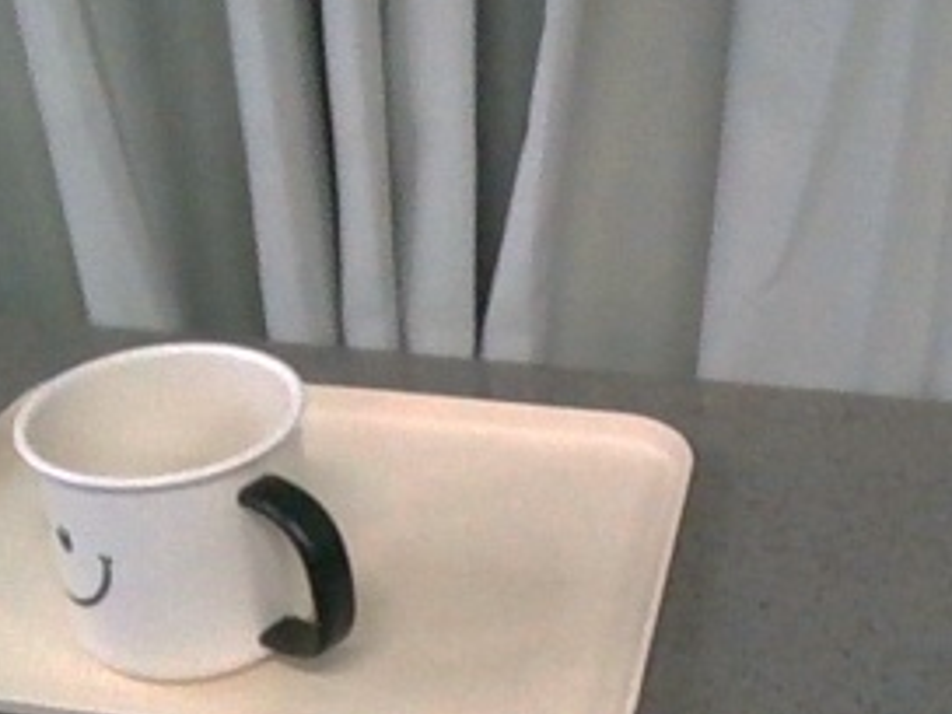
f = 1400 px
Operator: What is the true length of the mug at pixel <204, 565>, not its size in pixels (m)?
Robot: approx. 0.12m
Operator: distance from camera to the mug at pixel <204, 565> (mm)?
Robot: approx. 446mm
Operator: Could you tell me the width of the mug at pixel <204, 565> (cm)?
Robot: approx. 8cm
